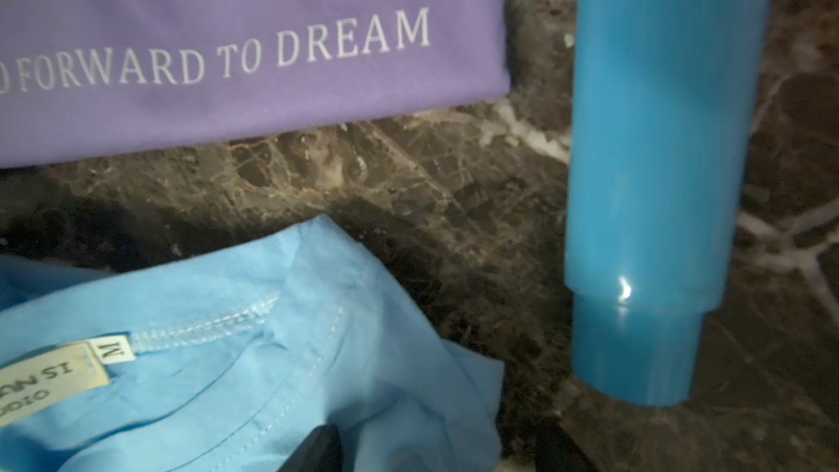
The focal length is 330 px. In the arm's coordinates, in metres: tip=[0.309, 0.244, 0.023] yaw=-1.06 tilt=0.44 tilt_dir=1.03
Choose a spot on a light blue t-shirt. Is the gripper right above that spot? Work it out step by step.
Light blue t-shirt: at (280, 337)
Spot straight below the gripper: (434, 437)
Gap right in the picture: about -0.048 m
Gap up in the picture: about 0.026 m
Picture right, in the arm's axes = (cos(yaw), sin(yaw)) = (cos(-1.06), sin(-1.06)) = (0.489, -0.872)
Picture up, in the arm's axes = (-sin(yaw), cos(yaw)) = (0.872, 0.489)
Move = gap right * picture right + gap up * picture up = -0.048 * (0.489, -0.872) + 0.026 * (0.872, 0.489) = (-0.001, 0.055) m
New position = tip + move = (0.309, 0.244) + (-0.001, 0.055) = (0.308, 0.299) m
Length of the move = sqrt((-0.001)^2 + 0.055^2) = 0.055 m
Lined up (within 0.02 m)? 0.055 >= 0.02, so no
